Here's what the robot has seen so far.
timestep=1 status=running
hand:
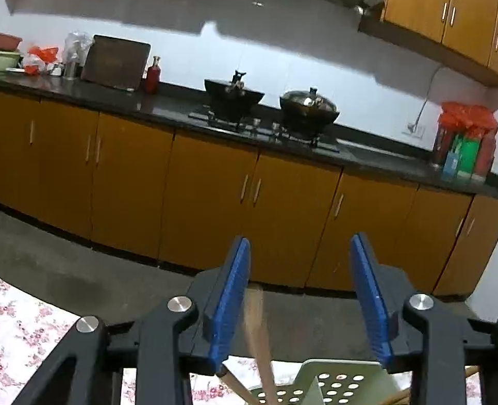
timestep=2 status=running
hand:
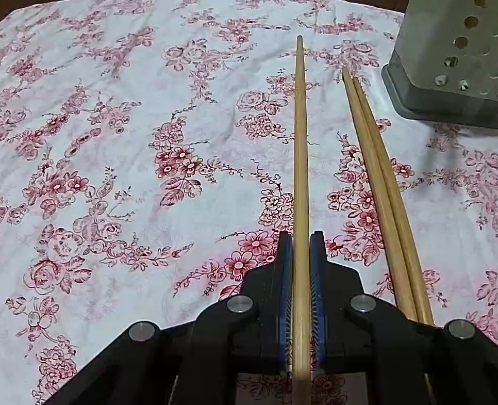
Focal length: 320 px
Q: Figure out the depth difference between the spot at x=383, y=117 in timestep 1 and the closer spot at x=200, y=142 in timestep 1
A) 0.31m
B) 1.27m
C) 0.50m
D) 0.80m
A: C
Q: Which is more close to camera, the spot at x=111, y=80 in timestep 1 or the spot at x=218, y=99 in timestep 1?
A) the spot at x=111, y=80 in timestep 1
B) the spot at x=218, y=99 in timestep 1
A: B
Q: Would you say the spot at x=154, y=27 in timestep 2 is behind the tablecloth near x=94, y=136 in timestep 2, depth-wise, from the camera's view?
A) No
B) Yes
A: B
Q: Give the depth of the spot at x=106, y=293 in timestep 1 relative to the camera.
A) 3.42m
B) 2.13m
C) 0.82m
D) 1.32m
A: D
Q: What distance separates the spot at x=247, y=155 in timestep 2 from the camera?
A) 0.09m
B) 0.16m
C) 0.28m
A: B
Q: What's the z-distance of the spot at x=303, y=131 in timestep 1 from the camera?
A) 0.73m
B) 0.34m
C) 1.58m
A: C
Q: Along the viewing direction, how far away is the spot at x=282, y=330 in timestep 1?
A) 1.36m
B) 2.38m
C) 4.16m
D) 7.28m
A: A
